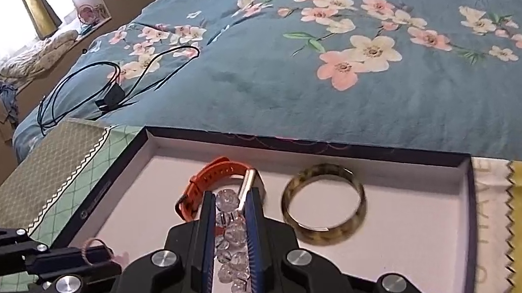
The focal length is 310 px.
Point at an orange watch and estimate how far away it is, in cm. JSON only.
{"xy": [219, 169], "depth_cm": 25.8}
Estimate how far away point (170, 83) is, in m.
0.578
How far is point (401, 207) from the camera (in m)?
0.188
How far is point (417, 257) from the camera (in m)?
0.156
